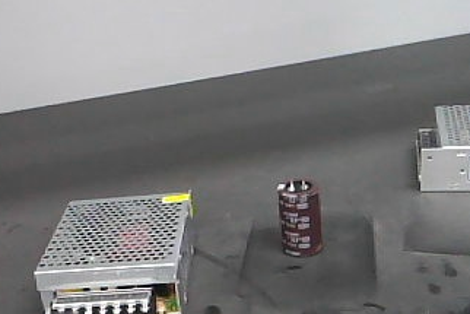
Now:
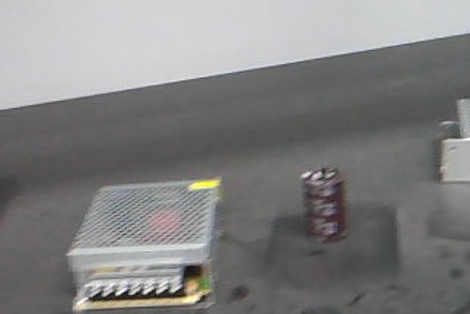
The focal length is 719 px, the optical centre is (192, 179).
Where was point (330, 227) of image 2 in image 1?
[305, 241]
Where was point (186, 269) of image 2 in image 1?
[156, 288]
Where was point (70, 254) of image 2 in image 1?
[38, 273]
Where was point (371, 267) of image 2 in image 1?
[347, 283]
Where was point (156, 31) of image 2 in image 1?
[130, 37]
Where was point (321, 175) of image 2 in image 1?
[297, 187]
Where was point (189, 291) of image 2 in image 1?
[159, 311]
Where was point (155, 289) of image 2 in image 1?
[124, 310]
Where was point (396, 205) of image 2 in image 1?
[373, 216]
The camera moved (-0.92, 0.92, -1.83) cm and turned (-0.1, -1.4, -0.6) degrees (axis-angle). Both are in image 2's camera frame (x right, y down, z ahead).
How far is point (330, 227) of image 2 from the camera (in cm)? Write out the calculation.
Match in image 1: (305, 241)
Lens distortion: small
Without the rotation = (305, 241) rotated by (0.1, 1.4, 0.6) degrees = (322, 241)
Parallax in y = 241 − 227 = 14 px
Pixels from centre = 241 − 179 = 62 px
Depth = (focal length × move down − pixels from centre × move ahead) / parallax = (719 × 0.92 − 62 × (-1.83)) / 14 = (661.48 − (-113.46)) / 14 = 774.94 / 14 = 55.4 cm
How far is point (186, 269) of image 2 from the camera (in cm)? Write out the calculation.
Match in image 1: (156, 288)
Lens distortion: small
Without the rotation = (156, 288) rotated by (0.1, 1.4, 0.6) degrees = (172, 286)
Parallax in y = 286 − 269 = 17 px
Pixels from centre = 286 − 179 = 107 px
Depth = (focal length × move down − pixels from centre × move ahead) / parallax = (719 × 0.92 − 107 × (-1.83)) / 17 = (661.48 − (-195.81)) / 17 = 857.29 / 17 = 50.4 cm
